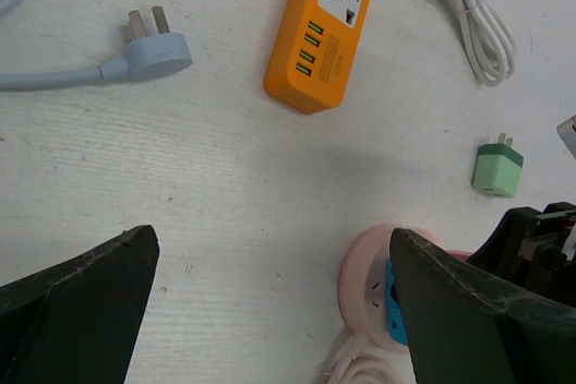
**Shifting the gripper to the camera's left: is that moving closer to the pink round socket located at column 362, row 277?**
No.

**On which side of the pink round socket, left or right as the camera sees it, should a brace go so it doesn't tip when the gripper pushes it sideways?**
Right.

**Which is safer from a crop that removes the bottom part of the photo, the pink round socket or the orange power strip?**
The orange power strip.

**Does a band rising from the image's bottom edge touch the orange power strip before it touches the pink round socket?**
No.

